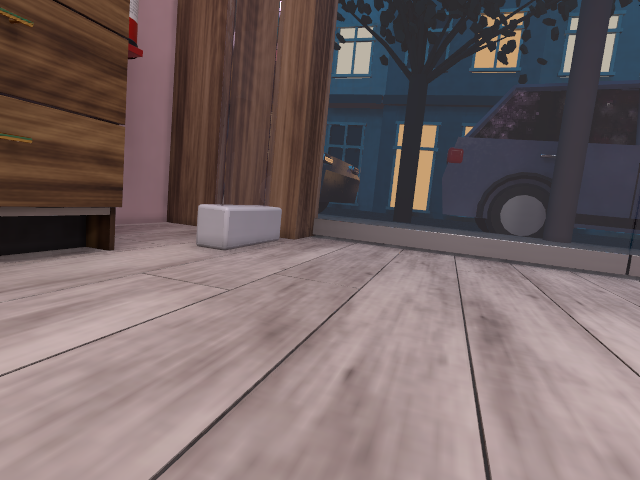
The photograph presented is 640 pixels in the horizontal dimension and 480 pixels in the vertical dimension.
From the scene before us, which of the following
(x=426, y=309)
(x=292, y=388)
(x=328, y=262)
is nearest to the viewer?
(x=292, y=388)

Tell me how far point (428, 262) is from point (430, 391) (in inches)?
34.43

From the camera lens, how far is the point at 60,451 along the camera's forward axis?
0.774 ft

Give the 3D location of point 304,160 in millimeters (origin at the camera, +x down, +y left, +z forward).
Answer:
(-303, 59, 1446)

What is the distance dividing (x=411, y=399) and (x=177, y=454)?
0.653 feet

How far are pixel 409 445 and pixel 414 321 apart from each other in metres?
0.308

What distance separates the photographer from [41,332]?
0.406m

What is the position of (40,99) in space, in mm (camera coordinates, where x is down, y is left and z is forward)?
(-250, 498, 676)

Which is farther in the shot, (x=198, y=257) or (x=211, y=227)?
(x=211, y=227)

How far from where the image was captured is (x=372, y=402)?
32.9 centimetres

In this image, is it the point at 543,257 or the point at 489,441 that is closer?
the point at 489,441

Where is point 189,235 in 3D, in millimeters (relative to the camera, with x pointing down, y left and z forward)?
(-15, 442, 1285)

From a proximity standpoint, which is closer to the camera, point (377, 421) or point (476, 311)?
point (377, 421)

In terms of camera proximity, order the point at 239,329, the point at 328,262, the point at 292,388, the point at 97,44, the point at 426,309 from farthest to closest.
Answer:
1. the point at 328,262
2. the point at 97,44
3. the point at 426,309
4. the point at 239,329
5. the point at 292,388

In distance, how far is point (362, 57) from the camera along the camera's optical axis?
11558mm

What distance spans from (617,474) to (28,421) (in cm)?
41.1

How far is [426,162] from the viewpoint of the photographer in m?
10.821

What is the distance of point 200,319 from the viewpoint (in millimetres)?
491

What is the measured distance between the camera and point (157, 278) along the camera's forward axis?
67.7 centimetres

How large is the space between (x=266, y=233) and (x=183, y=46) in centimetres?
89.9

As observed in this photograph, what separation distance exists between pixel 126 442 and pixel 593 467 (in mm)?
324

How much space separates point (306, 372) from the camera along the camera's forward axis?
1.223 ft

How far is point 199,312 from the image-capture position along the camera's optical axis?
518 millimetres
